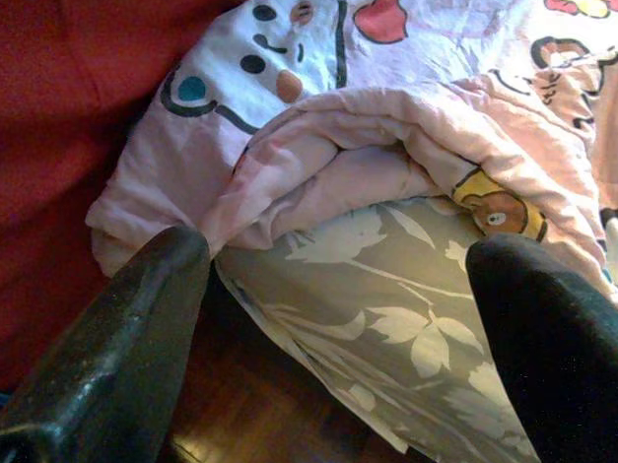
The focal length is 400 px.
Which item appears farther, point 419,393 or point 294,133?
point 419,393

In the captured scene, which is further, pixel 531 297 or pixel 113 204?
pixel 113 204

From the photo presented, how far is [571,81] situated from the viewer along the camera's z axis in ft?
1.160

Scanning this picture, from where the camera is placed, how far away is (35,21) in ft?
0.691

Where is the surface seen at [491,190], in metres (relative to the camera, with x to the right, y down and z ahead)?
(0.130, -0.030, 0.286)

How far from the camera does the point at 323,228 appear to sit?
1.085 feet

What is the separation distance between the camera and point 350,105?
27.9 centimetres

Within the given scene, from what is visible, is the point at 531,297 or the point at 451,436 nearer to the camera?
the point at 531,297

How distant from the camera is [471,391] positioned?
1.037 ft

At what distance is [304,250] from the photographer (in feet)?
1.099

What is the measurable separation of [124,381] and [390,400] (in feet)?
1.310

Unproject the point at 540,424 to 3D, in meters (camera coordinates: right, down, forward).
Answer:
(0.042, 0.035, 0.072)

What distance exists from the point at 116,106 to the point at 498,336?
1.123ft

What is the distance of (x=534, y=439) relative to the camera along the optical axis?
0.073 metres

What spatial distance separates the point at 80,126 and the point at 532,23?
50.4 centimetres

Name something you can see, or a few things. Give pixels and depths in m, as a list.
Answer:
- grey leaf-print sheet (386, 318): 0.326 m

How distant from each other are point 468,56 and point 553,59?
97mm

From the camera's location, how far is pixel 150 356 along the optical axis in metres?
0.067
